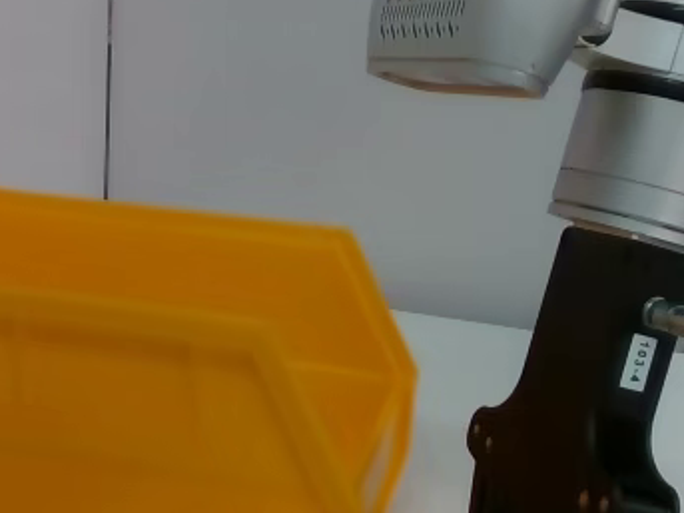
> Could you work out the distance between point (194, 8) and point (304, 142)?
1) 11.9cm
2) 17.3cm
1)
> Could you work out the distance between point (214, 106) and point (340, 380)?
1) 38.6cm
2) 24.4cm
1)
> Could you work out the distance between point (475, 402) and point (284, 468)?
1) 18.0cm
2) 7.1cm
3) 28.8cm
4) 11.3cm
3)
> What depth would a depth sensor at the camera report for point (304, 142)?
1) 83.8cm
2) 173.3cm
1)
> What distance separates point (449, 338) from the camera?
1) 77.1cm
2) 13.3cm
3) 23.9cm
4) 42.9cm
1)
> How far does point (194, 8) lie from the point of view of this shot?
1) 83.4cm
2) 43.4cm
1)
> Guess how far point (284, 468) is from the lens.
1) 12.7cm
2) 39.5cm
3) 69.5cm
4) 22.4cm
2)
